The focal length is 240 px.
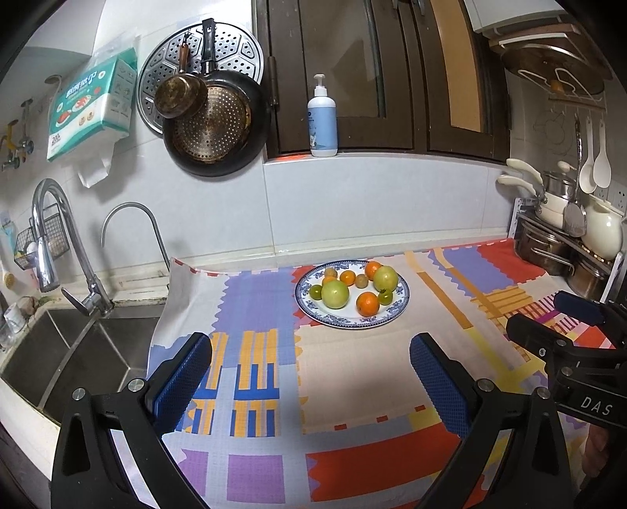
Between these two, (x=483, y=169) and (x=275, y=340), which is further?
(x=483, y=169)

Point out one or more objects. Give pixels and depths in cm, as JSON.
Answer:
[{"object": "blue-rimmed white china plate", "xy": [400, 309], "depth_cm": 39.1}, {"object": "patterned worktop cloth", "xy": [353, 364], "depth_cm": 31.6}]

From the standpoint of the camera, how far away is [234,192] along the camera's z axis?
478 mm

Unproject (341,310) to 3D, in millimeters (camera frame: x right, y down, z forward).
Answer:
(55, 79, 423)

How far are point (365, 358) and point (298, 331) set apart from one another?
121mm

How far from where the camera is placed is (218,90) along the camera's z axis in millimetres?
330

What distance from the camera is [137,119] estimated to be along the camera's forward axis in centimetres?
35.9

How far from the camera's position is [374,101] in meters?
0.481

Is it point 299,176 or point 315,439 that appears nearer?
point 315,439

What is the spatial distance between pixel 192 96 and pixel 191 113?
0.129ft

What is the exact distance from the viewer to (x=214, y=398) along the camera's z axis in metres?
0.273

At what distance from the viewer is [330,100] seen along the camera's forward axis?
1.353 ft

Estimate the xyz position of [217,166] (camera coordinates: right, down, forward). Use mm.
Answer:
(-184, -195, 420)

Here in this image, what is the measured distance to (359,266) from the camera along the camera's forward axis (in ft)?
1.761

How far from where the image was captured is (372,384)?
0.928 ft

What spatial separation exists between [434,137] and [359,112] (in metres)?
0.211

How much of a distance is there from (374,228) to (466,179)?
0.965 ft

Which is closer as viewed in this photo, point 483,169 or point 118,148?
point 118,148
